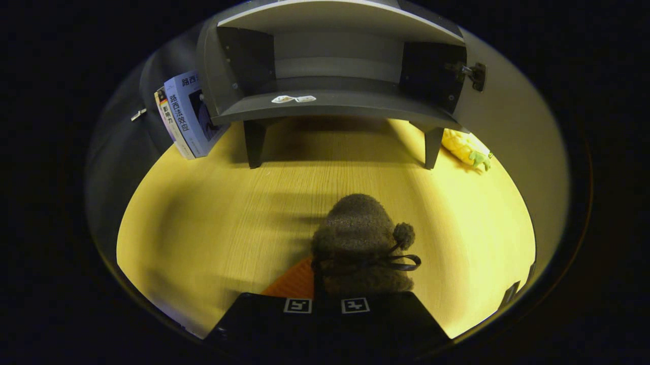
Tell me the distance between the camera and the yellow toy at <464, 147>. Answer: 25.1 cm.
In terms of distance from the camera, by what margin does the shelf at <338, 68> exceed pixel <358, 89>? Answer: 10.0 cm.
Estimate depth: the yellow wooden floor at <213, 212>. Answer: 20.5 cm.
Give me the range from the camera to the shoe cabinet at <325, 104>. Answer: 16.5 cm.
